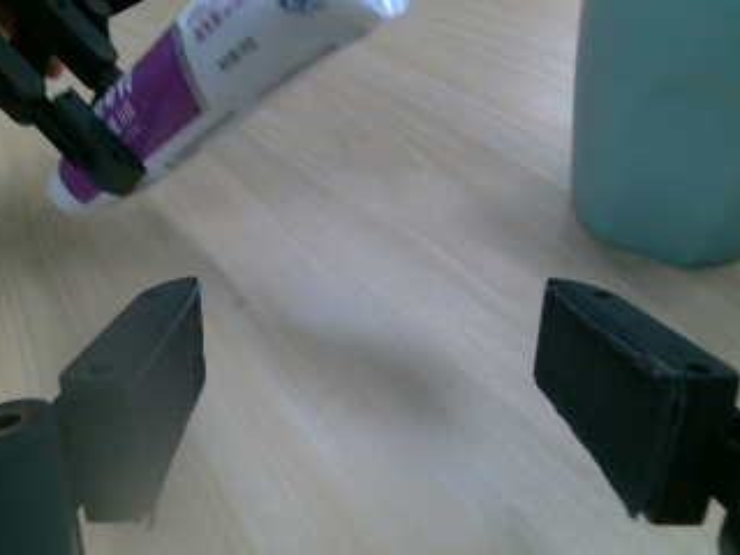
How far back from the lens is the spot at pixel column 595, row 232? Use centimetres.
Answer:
20.3 cm
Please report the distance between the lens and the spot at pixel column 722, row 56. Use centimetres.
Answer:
12.8 cm
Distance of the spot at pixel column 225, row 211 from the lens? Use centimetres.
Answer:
25.9 cm
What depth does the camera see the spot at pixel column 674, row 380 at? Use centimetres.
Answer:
7.1 cm
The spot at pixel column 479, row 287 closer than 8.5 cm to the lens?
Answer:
No
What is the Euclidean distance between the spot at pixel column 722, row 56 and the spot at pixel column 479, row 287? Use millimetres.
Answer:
102 mm
